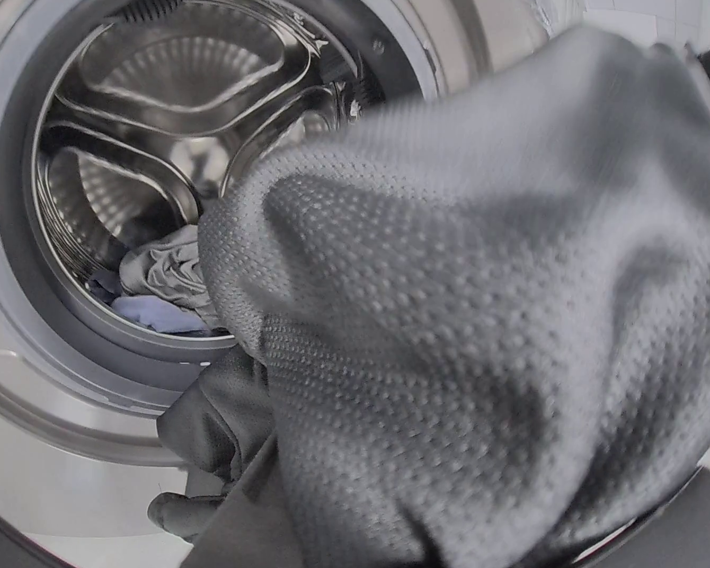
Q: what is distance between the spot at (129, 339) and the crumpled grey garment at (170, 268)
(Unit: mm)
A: 102 mm
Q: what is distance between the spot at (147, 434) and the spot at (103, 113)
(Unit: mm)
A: 393 mm
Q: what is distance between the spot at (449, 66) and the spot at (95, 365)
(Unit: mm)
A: 341 mm
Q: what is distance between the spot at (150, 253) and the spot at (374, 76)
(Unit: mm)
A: 299 mm
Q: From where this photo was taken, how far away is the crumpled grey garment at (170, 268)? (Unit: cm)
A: 26.2 cm
